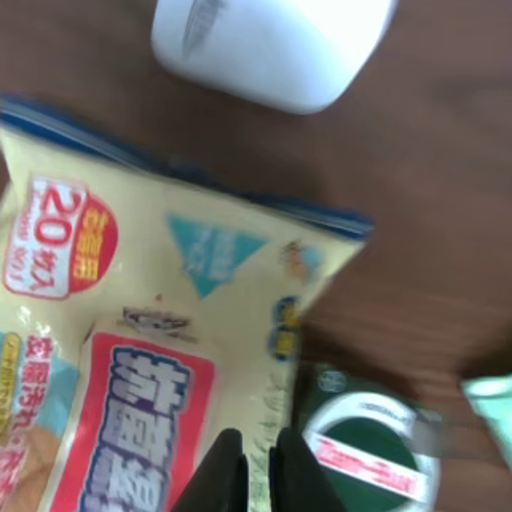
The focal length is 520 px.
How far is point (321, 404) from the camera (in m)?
0.192
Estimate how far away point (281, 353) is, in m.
0.174
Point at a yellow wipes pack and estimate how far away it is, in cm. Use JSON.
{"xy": [149, 279], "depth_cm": 16.6}
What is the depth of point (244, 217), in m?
0.176
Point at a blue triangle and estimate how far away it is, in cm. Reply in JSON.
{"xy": [216, 248], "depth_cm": 17.2}
